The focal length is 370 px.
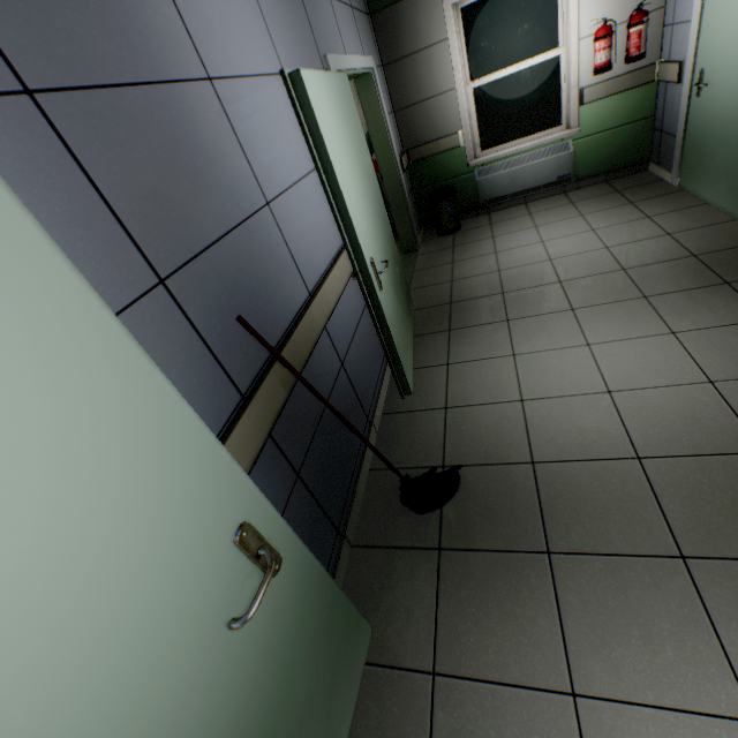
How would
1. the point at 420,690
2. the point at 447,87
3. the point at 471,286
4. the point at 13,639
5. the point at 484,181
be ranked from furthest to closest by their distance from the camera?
the point at 484,181 → the point at 447,87 → the point at 471,286 → the point at 420,690 → the point at 13,639

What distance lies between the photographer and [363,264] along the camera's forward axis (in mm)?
2201

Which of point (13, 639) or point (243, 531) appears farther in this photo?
point (243, 531)

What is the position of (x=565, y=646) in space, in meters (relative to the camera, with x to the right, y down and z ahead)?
(0.75, 1.06, 1.41)

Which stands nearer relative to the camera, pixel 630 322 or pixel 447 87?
pixel 630 322

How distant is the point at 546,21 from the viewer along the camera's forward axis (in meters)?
4.23

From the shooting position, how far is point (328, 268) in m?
2.28

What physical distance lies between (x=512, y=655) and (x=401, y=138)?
221 inches

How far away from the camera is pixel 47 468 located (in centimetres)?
61

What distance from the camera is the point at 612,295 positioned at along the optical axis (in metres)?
2.99

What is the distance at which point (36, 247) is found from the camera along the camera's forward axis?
62cm

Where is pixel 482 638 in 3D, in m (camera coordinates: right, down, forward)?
(0.47, 1.11, 1.52)

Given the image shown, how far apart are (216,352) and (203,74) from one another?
1.10 metres

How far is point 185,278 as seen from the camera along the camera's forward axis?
121 centimetres

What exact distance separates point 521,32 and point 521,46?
0.13m

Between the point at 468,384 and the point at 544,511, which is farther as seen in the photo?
the point at 468,384

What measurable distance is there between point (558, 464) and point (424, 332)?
1.77m

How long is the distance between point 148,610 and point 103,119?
4.07 ft

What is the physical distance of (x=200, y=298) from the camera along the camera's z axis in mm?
1260

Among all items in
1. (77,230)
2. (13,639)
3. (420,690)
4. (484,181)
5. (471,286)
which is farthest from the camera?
(484,181)

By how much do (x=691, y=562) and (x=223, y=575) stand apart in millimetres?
1780

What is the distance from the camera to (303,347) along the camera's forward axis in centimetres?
177

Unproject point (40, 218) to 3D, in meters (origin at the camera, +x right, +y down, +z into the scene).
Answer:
(-0.75, -0.34, 0.84)
